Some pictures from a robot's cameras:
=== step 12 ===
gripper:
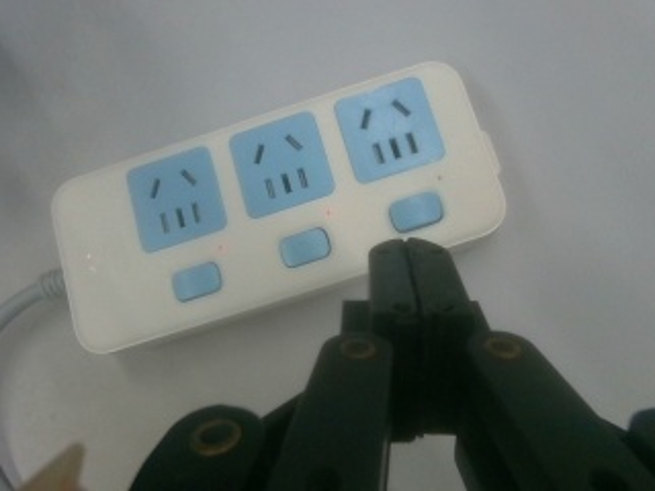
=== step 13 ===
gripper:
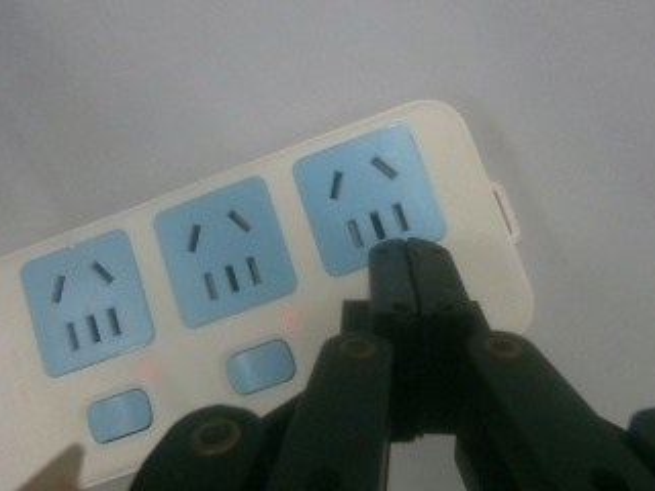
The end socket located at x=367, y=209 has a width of 0.034 meters.
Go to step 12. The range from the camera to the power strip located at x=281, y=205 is 0.163 meters.
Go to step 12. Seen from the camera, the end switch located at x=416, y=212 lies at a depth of 0.159 meters.
